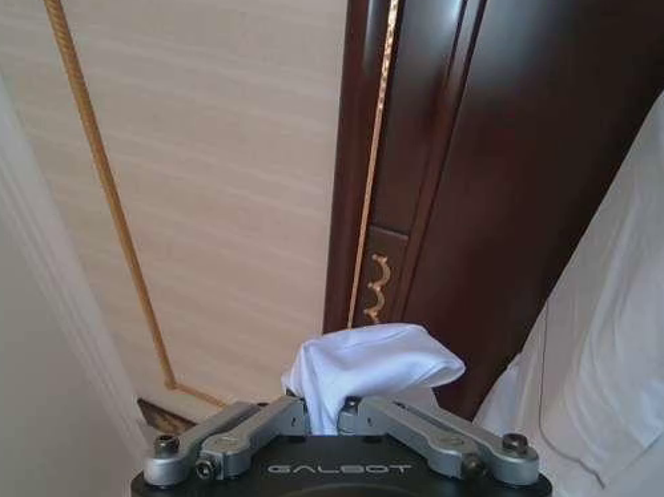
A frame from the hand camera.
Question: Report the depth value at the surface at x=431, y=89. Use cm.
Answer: I'd estimate 96.1 centimetres.

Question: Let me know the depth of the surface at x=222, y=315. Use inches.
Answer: It's about 69.2 inches away.

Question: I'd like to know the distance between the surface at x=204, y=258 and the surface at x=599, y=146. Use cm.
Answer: That's roughly 108.7 centimetres.

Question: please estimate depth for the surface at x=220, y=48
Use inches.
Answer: It's about 41.9 inches away.

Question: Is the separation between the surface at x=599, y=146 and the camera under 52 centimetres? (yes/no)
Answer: no

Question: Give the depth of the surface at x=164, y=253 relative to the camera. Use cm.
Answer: That's 162.8 centimetres.

